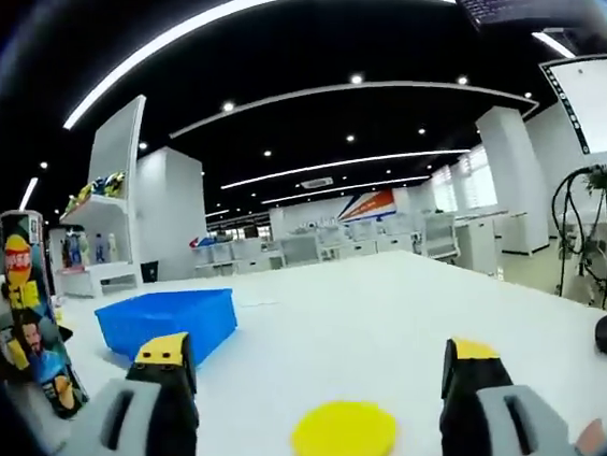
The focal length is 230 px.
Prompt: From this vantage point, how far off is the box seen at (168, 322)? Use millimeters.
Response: About 214 mm.

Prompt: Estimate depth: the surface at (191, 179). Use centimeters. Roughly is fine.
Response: I'd estimate 348 cm.

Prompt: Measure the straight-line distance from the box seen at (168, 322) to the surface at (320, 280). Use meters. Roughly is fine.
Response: About 0.55 m.

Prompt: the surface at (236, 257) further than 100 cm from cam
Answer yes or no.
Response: Yes.

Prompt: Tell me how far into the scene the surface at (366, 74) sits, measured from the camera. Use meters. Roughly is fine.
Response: Roughly 2.42 m.

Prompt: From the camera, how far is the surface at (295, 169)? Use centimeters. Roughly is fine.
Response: It's roughly 493 cm from the lens.

